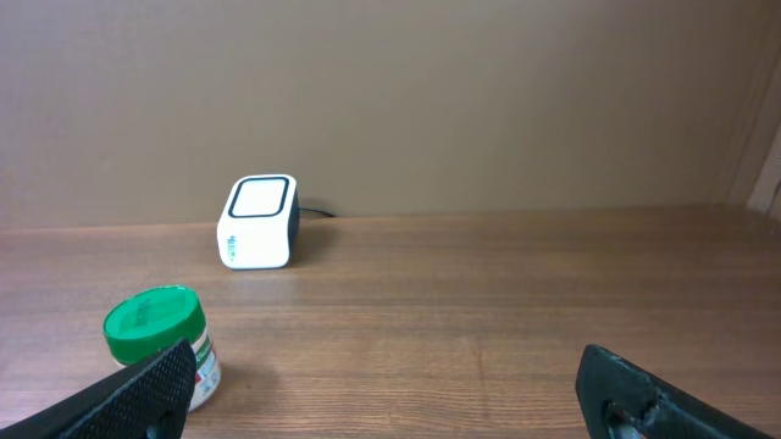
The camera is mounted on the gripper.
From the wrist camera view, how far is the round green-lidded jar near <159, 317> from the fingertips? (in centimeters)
Approx. 25.8 cm.
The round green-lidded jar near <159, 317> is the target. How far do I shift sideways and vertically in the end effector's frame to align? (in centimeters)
Left 16.8 cm; down 11.5 cm.
